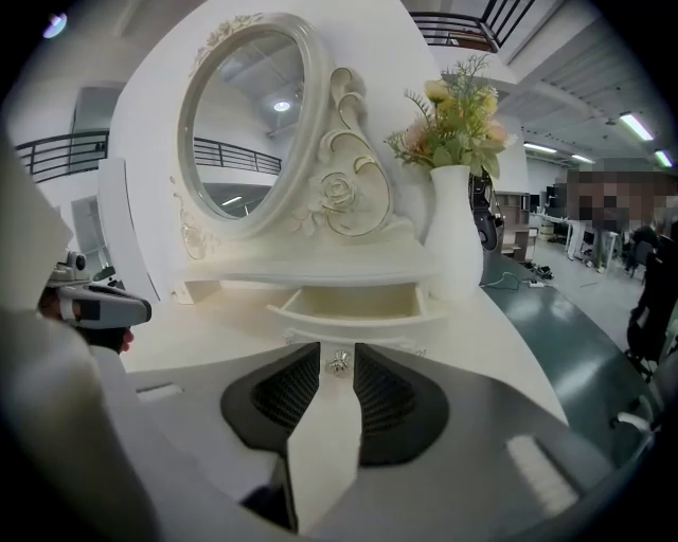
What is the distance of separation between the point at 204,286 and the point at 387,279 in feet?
1.700

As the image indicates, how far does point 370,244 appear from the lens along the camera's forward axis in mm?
289

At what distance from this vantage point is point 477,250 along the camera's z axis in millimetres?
198

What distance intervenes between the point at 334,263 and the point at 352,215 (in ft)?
0.371

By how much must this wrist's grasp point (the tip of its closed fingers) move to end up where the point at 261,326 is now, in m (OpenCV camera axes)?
(-0.123, 0.051, 0.144)

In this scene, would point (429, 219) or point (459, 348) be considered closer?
point (459, 348)

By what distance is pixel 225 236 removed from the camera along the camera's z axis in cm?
38.2

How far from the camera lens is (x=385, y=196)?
0.254m

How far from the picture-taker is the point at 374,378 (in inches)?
3.02

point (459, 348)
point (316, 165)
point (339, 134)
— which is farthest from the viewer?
point (316, 165)

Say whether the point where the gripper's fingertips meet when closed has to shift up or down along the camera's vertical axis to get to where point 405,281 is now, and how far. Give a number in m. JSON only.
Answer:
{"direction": "up", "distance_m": 0.038}

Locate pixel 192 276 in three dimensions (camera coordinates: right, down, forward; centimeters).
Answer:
(-33.7, 2.6, 29.9)

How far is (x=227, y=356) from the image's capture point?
18.7 centimetres

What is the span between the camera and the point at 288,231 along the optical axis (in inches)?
12.99

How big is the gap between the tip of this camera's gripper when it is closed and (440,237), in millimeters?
225

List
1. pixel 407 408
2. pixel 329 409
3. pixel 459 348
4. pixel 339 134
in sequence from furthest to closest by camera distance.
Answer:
pixel 339 134 > pixel 459 348 > pixel 329 409 > pixel 407 408

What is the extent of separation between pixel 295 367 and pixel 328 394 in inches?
3.06

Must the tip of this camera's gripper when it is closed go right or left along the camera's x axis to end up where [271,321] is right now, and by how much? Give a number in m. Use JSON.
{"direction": "left", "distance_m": 0.107}

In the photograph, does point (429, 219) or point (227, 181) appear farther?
point (227, 181)

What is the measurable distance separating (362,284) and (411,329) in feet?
0.219

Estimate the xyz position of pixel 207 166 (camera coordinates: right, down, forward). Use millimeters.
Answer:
(-3207, -2454, 2930)

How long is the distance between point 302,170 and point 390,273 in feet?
0.792

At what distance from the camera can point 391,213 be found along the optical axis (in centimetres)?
26.3

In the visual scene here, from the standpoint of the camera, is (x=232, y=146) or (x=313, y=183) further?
(x=232, y=146)

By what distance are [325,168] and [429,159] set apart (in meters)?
0.174

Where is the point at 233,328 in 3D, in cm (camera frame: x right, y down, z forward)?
(-18.8, 11.5, 25.2)

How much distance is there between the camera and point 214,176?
10.268 ft
